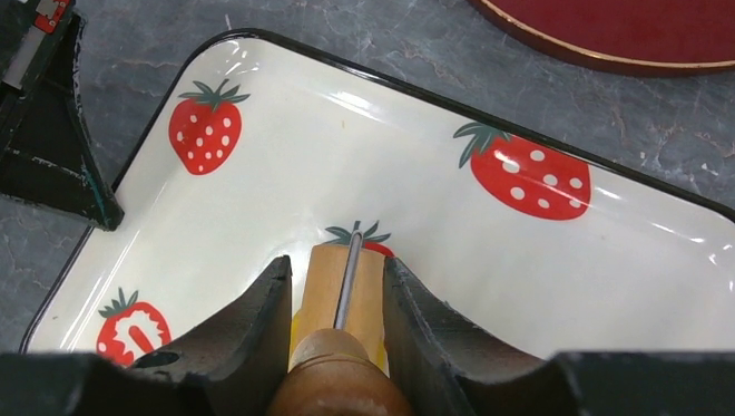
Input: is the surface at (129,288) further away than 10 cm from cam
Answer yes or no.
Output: Yes.
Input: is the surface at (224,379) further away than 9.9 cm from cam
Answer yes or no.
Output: No.
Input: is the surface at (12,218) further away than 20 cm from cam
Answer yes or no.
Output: Yes.
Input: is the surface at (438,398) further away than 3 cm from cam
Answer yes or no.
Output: Yes.
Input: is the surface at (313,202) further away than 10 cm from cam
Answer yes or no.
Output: Yes.
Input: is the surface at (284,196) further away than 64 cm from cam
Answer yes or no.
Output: No.
